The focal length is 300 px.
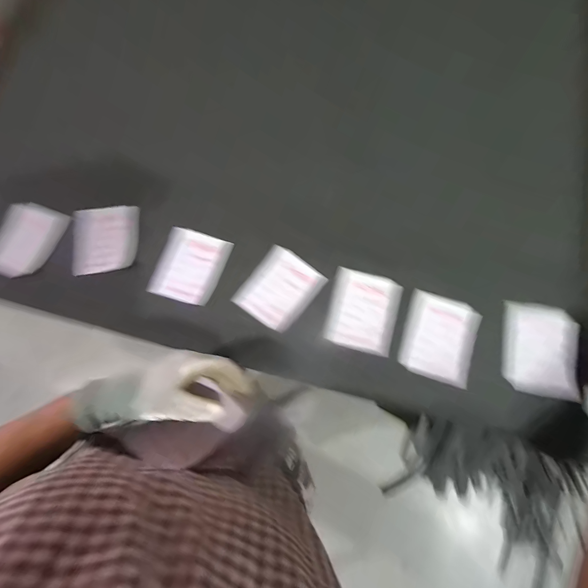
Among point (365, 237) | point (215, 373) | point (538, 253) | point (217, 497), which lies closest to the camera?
point (217, 497)

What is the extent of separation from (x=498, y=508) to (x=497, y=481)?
111 mm

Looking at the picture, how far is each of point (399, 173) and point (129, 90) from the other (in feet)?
1.725

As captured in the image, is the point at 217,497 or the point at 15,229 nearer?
the point at 217,497

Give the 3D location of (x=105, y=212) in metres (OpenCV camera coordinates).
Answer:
(-0.291, -0.126, 0.469)

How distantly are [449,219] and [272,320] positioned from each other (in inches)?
13.28

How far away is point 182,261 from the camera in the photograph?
0.453 m

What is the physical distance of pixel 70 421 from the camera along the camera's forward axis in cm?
29.5

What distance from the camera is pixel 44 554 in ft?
0.574

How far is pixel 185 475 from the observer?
0.280 m

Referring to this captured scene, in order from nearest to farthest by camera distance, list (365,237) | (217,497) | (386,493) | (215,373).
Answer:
(217,497)
(215,373)
(365,237)
(386,493)

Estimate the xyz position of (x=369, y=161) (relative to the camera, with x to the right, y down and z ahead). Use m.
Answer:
(0.128, -0.225, 0.509)

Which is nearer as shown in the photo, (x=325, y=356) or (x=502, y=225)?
(x=502, y=225)

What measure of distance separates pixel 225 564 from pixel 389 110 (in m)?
0.581

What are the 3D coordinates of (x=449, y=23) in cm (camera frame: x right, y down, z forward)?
(21.6, -37.6, 41.4)

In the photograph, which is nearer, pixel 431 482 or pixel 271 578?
pixel 271 578

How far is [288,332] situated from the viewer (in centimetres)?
54.9

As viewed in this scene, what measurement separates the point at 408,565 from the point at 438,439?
481mm

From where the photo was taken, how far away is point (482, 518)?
1.208m

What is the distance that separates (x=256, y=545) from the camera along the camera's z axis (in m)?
0.232

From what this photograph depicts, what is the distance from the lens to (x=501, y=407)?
39.7 centimetres

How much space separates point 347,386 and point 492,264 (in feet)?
1.005

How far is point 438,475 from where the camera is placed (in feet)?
4.036
